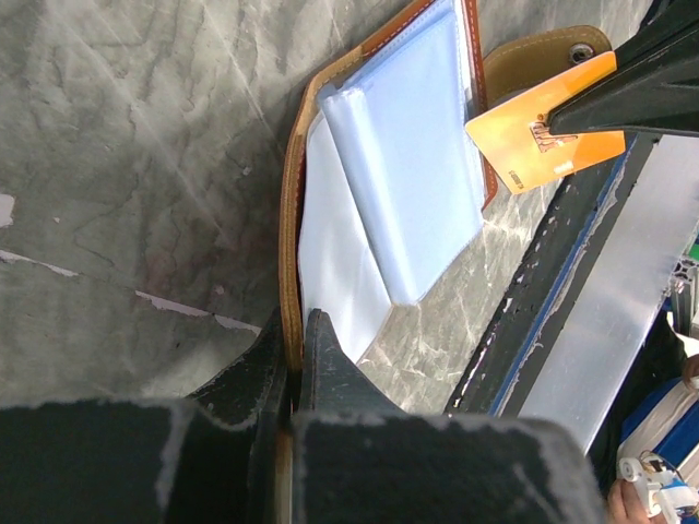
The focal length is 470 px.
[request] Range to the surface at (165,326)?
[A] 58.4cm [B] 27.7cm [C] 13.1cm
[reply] [C]
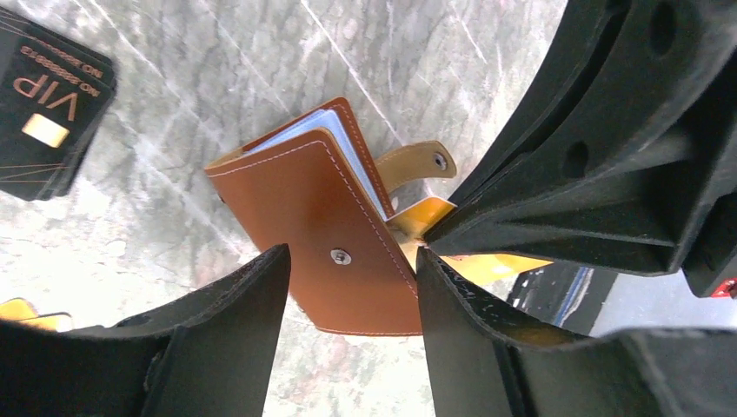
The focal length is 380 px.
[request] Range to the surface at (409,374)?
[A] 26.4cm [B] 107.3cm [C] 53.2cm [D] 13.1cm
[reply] [A]
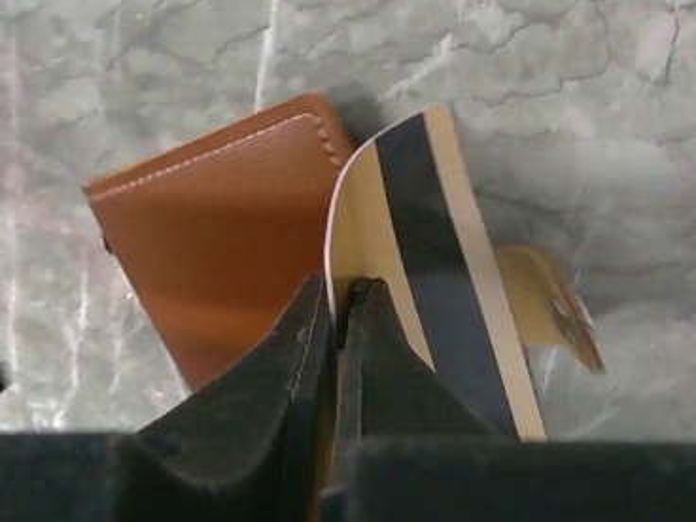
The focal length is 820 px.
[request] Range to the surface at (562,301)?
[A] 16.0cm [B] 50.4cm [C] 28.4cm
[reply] [A]
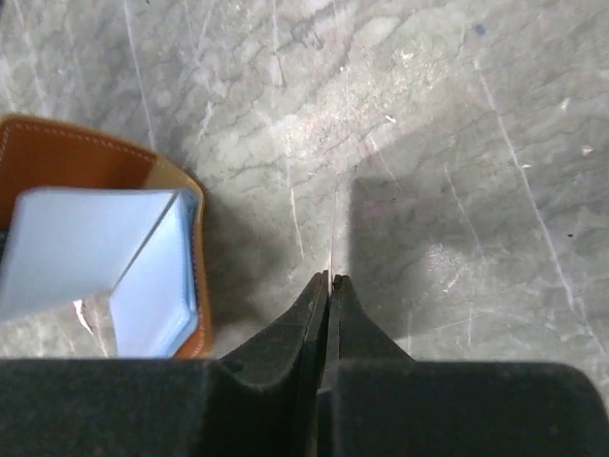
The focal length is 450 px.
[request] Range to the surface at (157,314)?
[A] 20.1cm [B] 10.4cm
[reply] [A]
